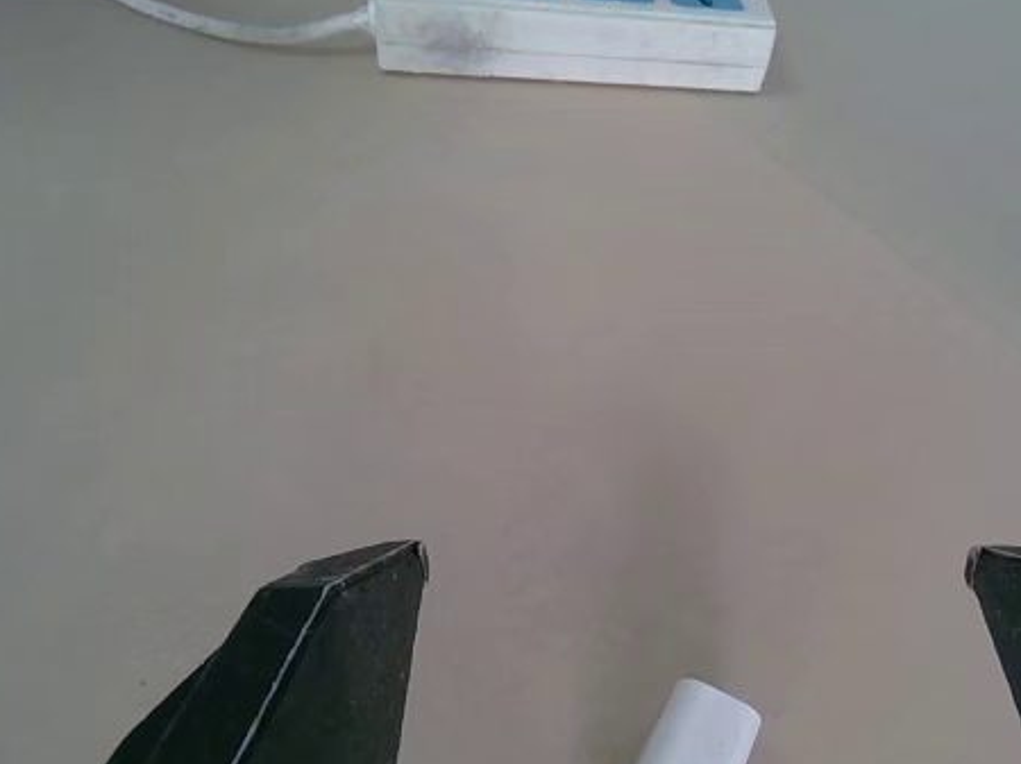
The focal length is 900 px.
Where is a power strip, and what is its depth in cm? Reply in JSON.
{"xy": [461, 5], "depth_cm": 36.0}
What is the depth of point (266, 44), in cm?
37.1
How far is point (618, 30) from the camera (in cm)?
38.1
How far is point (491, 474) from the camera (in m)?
0.279
